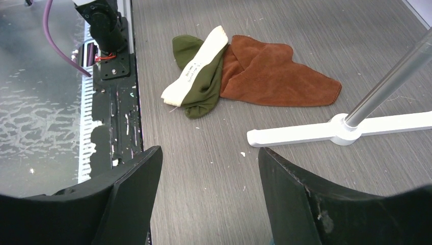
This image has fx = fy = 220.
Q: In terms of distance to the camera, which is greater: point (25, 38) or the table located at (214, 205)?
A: Point (25, 38).
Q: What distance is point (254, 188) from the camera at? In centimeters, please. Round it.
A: 40 centimeters.
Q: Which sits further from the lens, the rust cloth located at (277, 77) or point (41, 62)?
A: Point (41, 62).
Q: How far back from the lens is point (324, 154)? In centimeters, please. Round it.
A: 42 centimeters.
